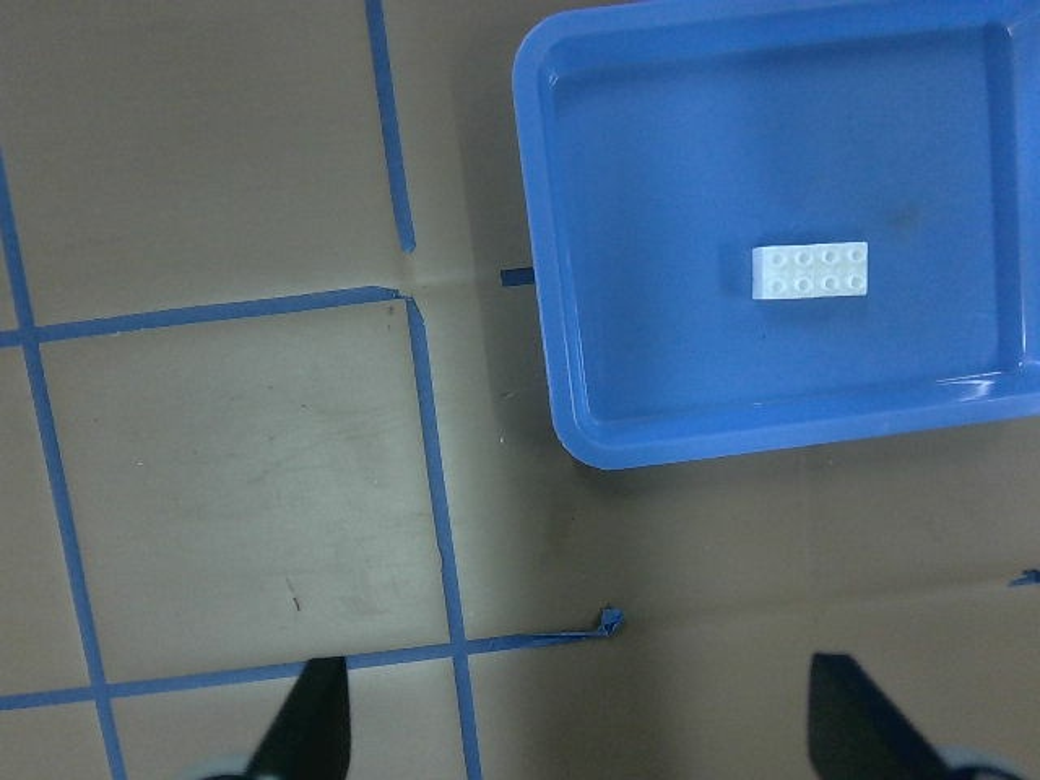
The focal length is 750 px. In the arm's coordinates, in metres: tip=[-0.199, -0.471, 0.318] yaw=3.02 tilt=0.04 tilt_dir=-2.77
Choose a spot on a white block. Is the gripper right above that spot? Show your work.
White block: at (810, 268)
Where the gripper would land: (529, 435)
Offset right in the image ≈ 0.171 m
Offset up in the image ≈ 0.100 m
Image right, in the arm's axes = (cos(yaw), sin(yaw)) = (cos(3.02), sin(3.02)) = (-0.993, 0.121)
Image up, in the arm's axes = (-sin(yaw), cos(yaw)) = (-0.121, -0.993)
Move = offset right × image right + offset up × image up = 0.171 × (-0.993, 0.121) + 0.100 × (-0.121, -0.993) = (-0.182, -0.079) m
Target = tip + move = (-0.199, -0.471) + (-0.182, -0.079) = (-0.381, -0.550) m
Length of the move = √((-0.182)² + (-0.079)²) = 0.198 m
Lined up (within 0.02 m)? 0.198 ≥ 0.02, so no
